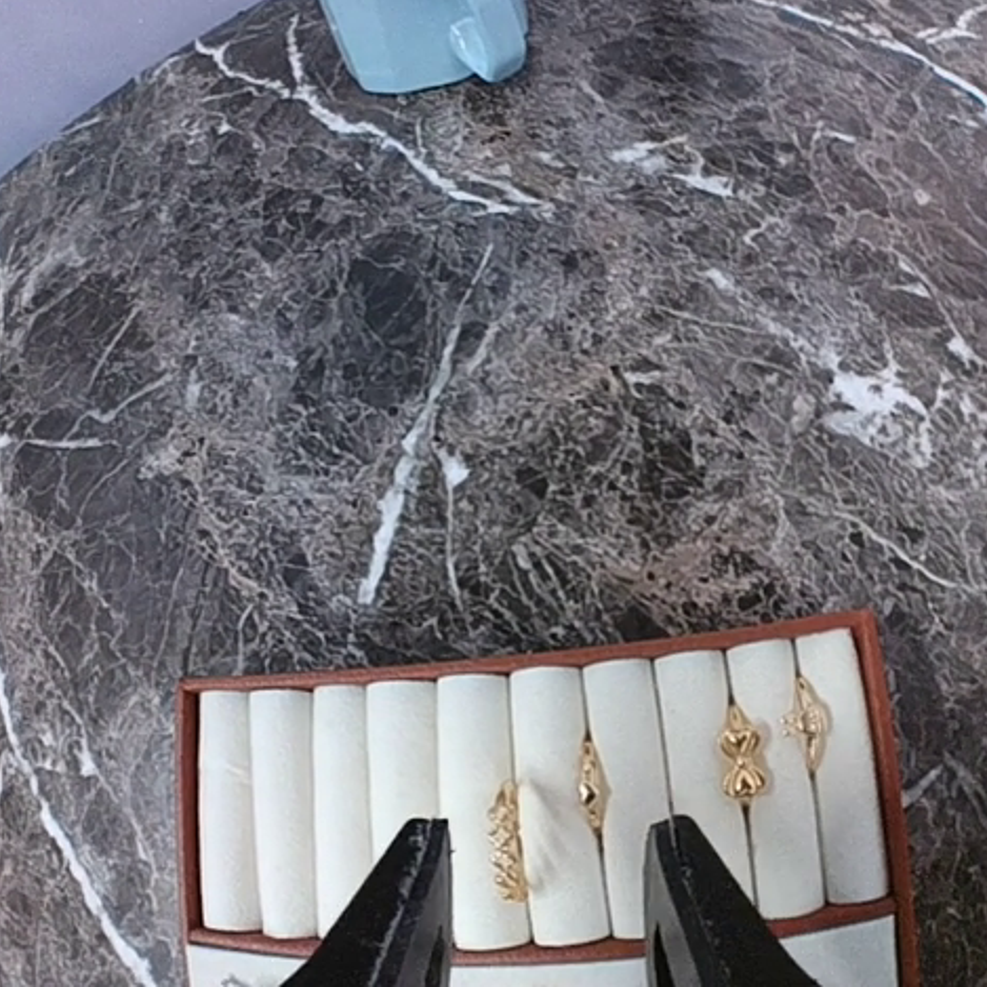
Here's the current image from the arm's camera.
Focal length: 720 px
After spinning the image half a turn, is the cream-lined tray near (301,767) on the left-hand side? no
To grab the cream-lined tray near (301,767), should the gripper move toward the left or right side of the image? left
